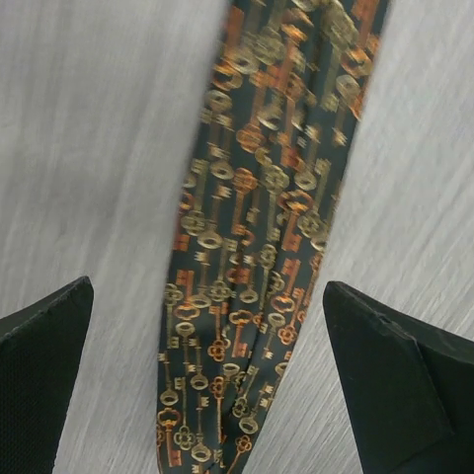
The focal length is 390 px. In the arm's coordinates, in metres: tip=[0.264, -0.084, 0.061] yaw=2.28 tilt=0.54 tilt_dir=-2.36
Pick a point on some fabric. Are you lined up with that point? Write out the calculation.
Fabric: at (250, 248)
Where the gripper would land: (216, 246)
Gap right in the picture ~ 0.017 m
Gap up in the picture ~ -0.002 m
Picture right, in the arm's axes = (cos(yaw), sin(yaw)) = (cos(2.28), sin(2.28)) = (-0.651, 0.759)
Picture up, in the arm's axes = (-sin(yaw), cos(yaw)) = (-0.759, -0.651)
Move = gap right * picture right + gap up * picture up = 0.017 * (-0.651, 0.759) + (-0.002) * (-0.759, -0.651) = (-0.010, 0.014) m
Goal = tip + move = (0.264, -0.084) + (-0.010, 0.014) = (0.254, -0.070) m
Length of the move = sqrt((-0.010)**2 + 0.014**2) = 0.017 m
Lined up (within 0.02 m)? 0.017 < 0.02, so yes
